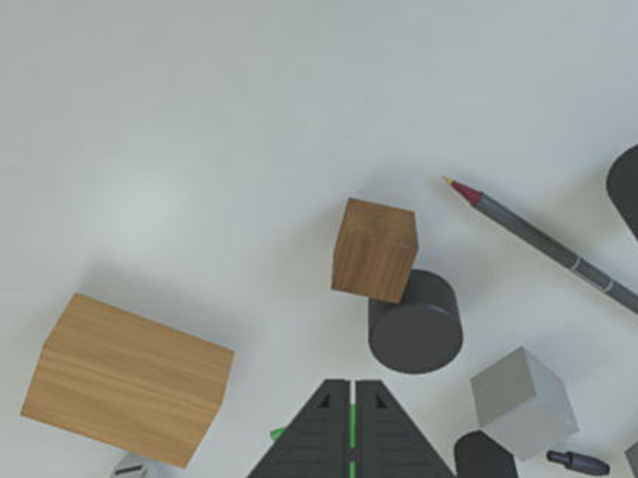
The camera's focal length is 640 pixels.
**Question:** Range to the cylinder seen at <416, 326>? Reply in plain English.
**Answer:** The cylinder seen at <416, 326> has a depth from the camera of 10 inches.

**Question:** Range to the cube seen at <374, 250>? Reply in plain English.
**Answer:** The cube seen at <374, 250> has a depth from the camera of 9 inches.

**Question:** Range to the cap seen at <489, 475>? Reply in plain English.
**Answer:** The cap seen at <489, 475> has a depth from the camera of 12 inches.

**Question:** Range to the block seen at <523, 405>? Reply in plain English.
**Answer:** The block seen at <523, 405> has a depth from the camera of 11 inches.

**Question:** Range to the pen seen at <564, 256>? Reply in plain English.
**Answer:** The pen seen at <564, 256> has a depth from the camera of 10 inches.

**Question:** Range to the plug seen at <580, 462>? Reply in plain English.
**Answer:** The plug seen at <580, 462> has a depth from the camera of 13 inches.

